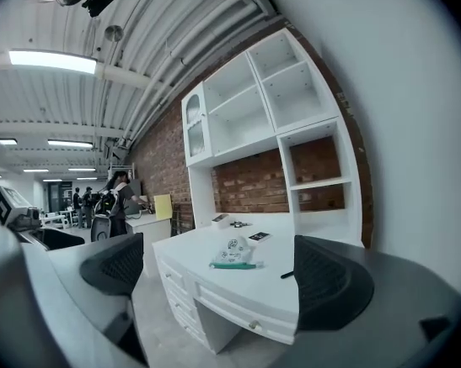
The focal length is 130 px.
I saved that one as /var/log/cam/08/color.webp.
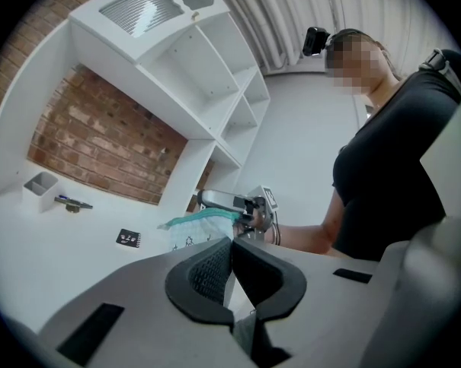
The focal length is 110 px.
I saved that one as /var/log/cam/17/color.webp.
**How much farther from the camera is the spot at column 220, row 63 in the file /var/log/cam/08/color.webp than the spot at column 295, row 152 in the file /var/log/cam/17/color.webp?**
12 inches

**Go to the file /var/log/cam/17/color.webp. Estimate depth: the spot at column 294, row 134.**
33 inches

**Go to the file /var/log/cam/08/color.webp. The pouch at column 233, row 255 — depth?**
20 inches

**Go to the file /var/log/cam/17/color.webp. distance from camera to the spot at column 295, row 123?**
34 inches

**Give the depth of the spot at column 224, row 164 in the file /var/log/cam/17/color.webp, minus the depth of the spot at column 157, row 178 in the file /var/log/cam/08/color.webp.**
-50 inches

